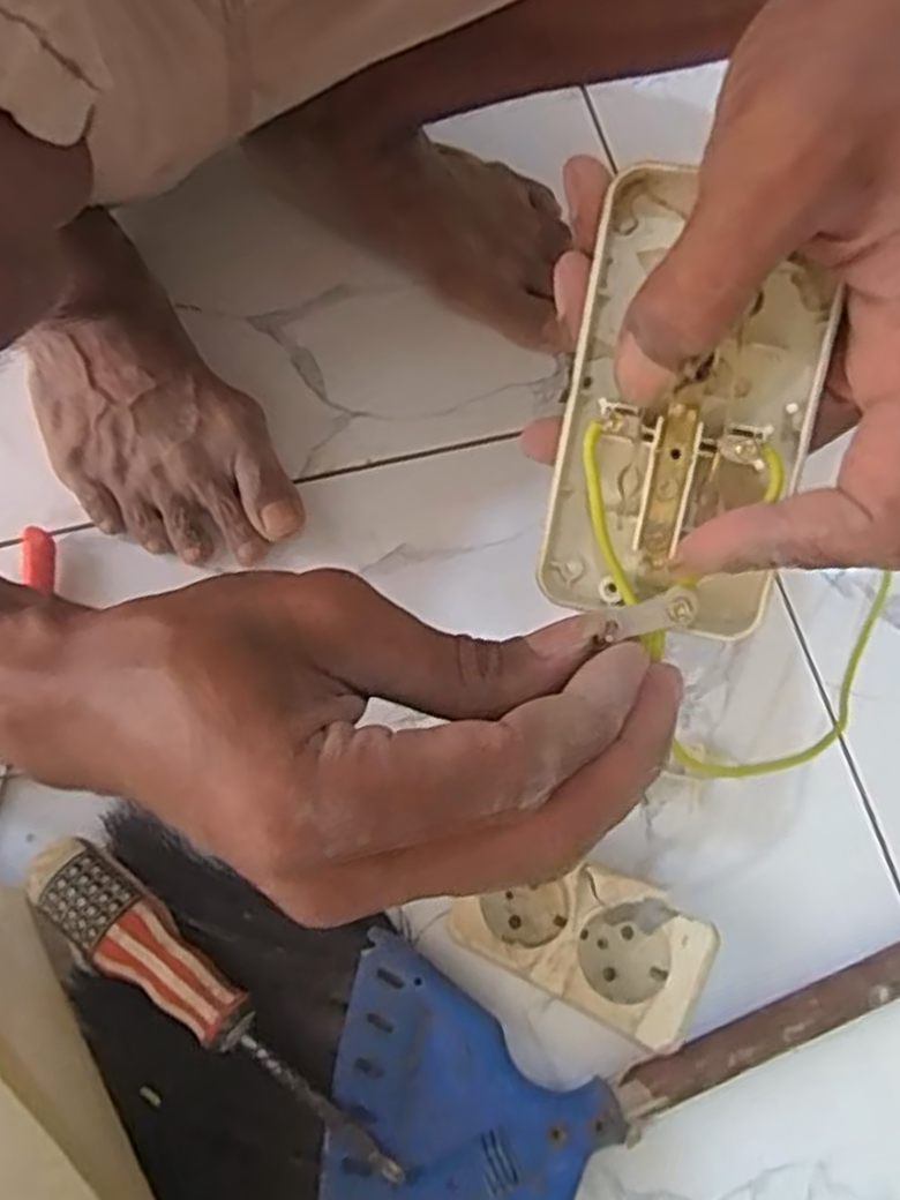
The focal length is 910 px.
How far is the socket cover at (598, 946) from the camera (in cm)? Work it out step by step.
Edges: (451, 900), (685, 1031)
True size across the view: about 11.4 cm
Size in the image = sqrt((685 - 451)^2 + (1031 - 900)^2) = 268 px
Distance from the camera = focal length * true size / size in the image = 910 * 11.4 / 268 = 38.7 cm
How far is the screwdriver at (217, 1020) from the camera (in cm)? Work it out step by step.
Edges: (40, 855), (397, 1184)
True size across the view: about 19.9 cm
Size in the image = sqrt((397 - 40)^2 + (1184 - 855)^2) = 485 px
Distance from the camera = focal length * true size / size in the image = 910 * 19.9 / 485 = 37.3 cm
